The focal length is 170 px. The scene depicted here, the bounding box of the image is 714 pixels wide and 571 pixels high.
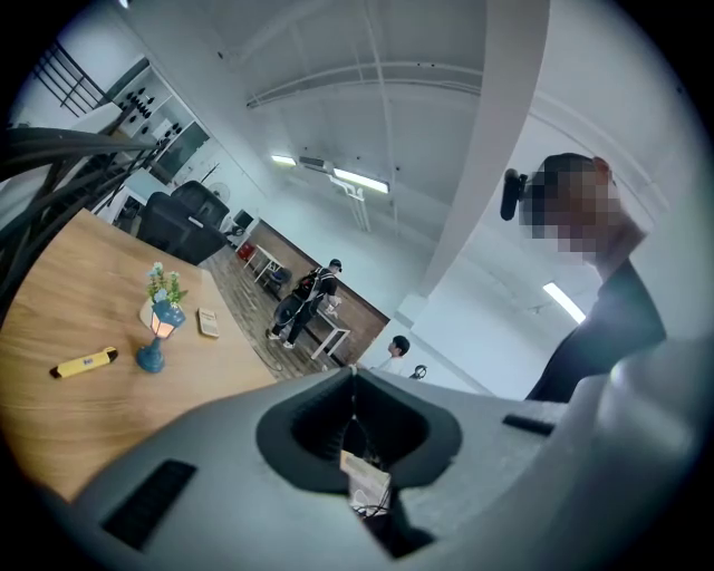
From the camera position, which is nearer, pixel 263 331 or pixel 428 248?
pixel 263 331

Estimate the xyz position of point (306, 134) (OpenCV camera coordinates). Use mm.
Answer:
(-1053, -3341, 2920)

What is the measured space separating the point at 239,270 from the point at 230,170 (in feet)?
9.712

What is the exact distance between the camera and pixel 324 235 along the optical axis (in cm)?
413.8

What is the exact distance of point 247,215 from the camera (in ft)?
14.639

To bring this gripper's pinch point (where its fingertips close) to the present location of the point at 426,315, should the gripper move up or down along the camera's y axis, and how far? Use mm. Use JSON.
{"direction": "down", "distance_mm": 528}

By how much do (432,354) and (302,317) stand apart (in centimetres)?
240.5

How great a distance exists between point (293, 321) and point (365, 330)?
152.9 centimetres

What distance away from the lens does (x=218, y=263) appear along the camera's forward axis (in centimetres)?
290.5

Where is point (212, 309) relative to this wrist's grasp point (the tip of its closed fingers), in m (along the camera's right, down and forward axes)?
(-0.656, 0.062, 0.526)

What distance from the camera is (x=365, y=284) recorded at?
359.5cm

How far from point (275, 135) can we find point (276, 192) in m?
1.858

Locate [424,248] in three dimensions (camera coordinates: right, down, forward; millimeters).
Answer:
(1566, -809, 3516)

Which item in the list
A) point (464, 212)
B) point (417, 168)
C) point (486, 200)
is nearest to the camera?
point (486, 200)

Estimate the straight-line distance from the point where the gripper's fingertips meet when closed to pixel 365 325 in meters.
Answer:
3.411

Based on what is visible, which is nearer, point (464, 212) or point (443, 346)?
point (464, 212)

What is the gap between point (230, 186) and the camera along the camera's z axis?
12.437ft

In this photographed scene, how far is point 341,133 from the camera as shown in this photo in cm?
243.7

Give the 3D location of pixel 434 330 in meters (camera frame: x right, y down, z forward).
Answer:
(1.515, 0.868, 2.917)

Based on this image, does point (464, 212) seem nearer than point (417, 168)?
Yes

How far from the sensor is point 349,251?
386.7 cm

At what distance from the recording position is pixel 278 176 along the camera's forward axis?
4.706 metres

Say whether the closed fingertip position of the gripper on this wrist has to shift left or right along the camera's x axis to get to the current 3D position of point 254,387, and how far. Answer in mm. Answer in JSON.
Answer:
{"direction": "left", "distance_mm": 340}

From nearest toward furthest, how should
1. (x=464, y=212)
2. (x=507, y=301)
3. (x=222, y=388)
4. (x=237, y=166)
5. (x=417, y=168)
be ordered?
(x=222, y=388)
(x=464, y=212)
(x=417, y=168)
(x=507, y=301)
(x=237, y=166)

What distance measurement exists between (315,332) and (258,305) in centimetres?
131.0

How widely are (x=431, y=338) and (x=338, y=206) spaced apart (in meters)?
3.884

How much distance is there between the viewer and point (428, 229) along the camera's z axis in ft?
10.236
